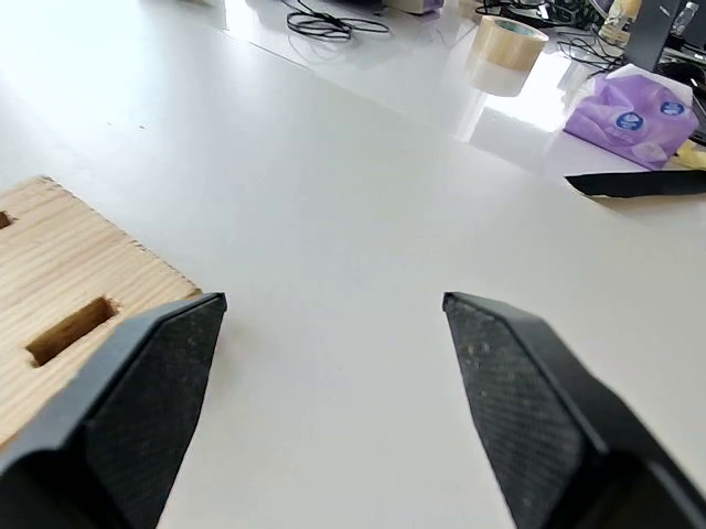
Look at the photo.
how long the purple pack seen at (630, 110) is? Tell me briefly. -> I make the purple pack seen at (630, 110) about 12.5 cm.
Estimate the true distance between the purple pack seen at (630, 110) and the tape roll seen at (507, 41). Tell me briefly. -> Somewhere around 25.3 cm.
Need depth of the tape roll seen at (507, 41) from the camera. Tell me briefly. -> The camera is 52.5 cm from the tape roll seen at (507, 41).
